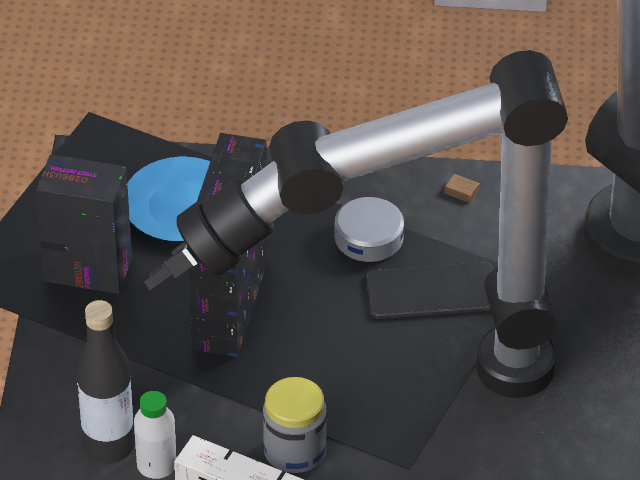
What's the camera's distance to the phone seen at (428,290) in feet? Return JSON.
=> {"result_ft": 11.9}
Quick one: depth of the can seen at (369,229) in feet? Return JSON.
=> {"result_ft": 12.0}
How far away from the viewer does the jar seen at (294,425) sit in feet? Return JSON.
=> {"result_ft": 11.1}
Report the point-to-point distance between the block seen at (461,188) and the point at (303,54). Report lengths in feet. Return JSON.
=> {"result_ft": 4.6}
